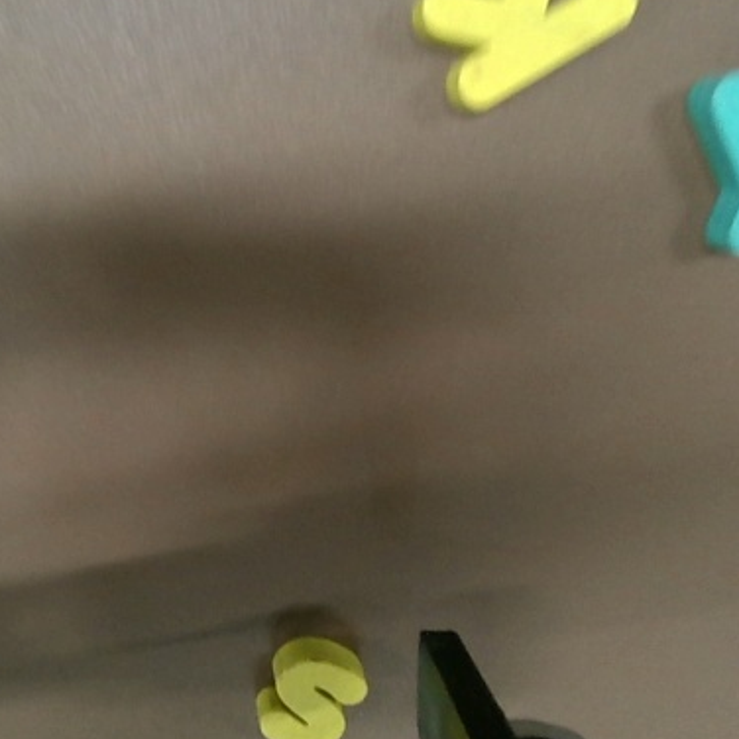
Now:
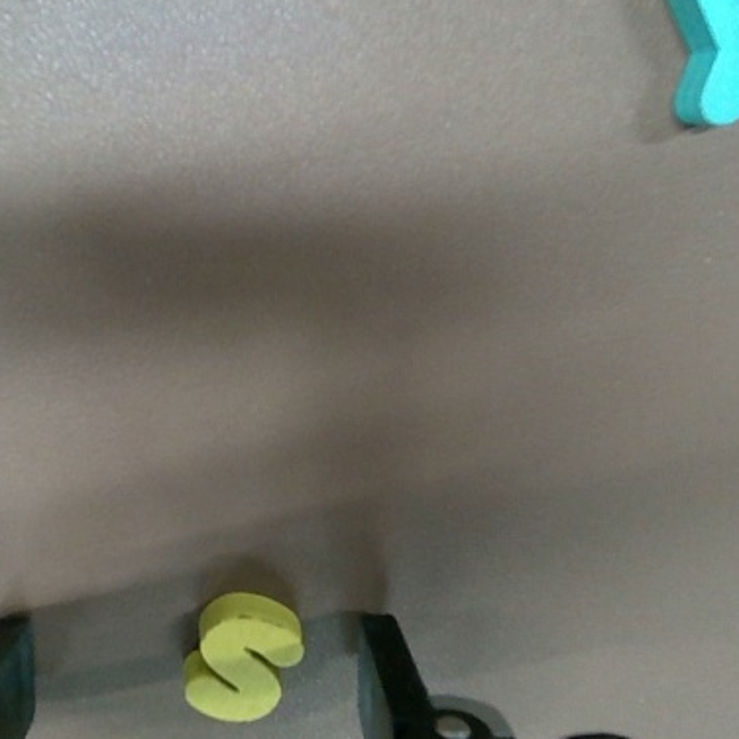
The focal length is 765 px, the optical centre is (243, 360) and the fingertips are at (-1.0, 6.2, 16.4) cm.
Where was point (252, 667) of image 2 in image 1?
[321, 704]
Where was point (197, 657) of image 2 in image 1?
[271, 693]
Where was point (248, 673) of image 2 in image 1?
[317, 709]
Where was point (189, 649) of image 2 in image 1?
[263, 684]
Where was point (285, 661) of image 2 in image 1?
[350, 699]
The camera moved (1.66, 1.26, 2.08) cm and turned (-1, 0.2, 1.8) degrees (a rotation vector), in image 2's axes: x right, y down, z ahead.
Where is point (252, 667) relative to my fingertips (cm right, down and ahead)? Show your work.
Match in image 1: (321, 704)
Lens distortion: small
Corrected for the turn = (321, 704) rotated by (1, -0.2, -1.8) degrees = (328, 685)
Parallax in x = 328 − 252 = 76 px
Pixels from centre = 328 − 243 = 85 px
Depth = (focal length × move right − pixels from centre × move ahead) ÷ parallax = (765 × 1.66 − 85 × 2.08) ÷ 76 = (1269.9 − 176.8) ÷ 76 = 1093.1 ÷ 76 = 14.4 cm
Right of the camera = (x − centre x) × depth ÷ focal length = (252 − 243) × 14.4 ÷ 765 = 0.2 cm
Down from the camera = (y − centre y) × depth ÷ focal length = (667 − 360) × 14.4 ÷ 765 = 5.8 cm
Offset = (right, down, depth) − fingertips = (0.2, 5.8, 14.4) − (-1.0, 6.2, 16.4) = (1.2, -0.4, -2.0) cm
Between the fingers? yes
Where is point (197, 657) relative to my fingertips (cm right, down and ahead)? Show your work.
Match in image 1: (271, 693)
Lens distortion: small
Corrected for the turn = (271, 693) rotated by (1, -0.2, -1.8) degrees = (278, 676)
Parallax in x = 278 − 197 = 81 px
Pixels from centre = 278 − 243 = 35 px
Depth = (focal length × move right − pixels from centre × move ahead) ÷ parallax = (765 × 1.66 − 35 × 2.08) ÷ 81 = (1269.9 − 72.8) ÷ 81 = 1197.1 ÷ 81 = 14.8 cm
Right of the camera = (x − centre x) × depth ÷ focal length = (197 − 243) × 14.8 ÷ 765 = -0.9 cm
Down from the camera = (y − centre y) × depth ÷ focal length = (657 − 360) × 14.8 ÷ 765 = 5.7 cm
Offset = (right, down, depth) − fingertips = (-0.9, 5.7, 14.8) − (-1.0, 6.2, 16.4) = (0.1, -0.5, -1.6) cm
Between the fingers? yes
